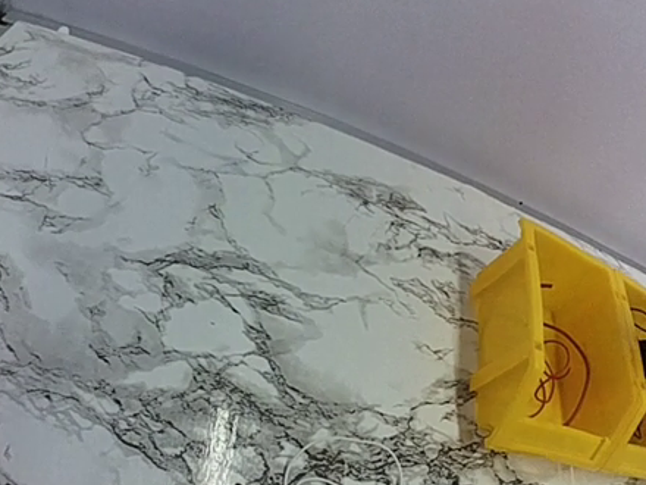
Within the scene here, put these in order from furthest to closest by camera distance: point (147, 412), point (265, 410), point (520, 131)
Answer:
1. point (520, 131)
2. point (265, 410)
3. point (147, 412)

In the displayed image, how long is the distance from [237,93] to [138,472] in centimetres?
33.8

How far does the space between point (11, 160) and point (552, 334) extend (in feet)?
1.560

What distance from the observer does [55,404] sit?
0.771ft

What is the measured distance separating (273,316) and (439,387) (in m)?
0.133

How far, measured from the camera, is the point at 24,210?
0.954 feet

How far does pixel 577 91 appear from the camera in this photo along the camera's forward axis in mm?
447

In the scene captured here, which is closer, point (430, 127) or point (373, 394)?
point (373, 394)

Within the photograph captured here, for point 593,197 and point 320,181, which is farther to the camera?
point 593,197

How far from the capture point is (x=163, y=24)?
43.4 cm

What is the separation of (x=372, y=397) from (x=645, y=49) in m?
0.420

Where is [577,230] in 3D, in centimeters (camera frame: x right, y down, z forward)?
(34.1, -1.8, 60.5)

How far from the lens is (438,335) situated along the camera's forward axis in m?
0.376

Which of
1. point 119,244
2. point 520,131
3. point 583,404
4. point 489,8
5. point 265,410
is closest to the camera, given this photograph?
point 265,410

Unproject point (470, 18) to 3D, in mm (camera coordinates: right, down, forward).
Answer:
(132, -204, 406)

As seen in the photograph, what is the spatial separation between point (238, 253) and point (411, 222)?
172 mm

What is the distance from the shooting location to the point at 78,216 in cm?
30.7

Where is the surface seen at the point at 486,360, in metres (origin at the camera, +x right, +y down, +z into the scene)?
(0.127, 0.092, 0.363)

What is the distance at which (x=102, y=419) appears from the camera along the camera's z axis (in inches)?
9.55

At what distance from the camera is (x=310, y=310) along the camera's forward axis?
1.125 ft

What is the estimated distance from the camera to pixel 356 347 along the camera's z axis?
1.113ft

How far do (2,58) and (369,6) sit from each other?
1.086ft

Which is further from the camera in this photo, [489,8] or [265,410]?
[489,8]
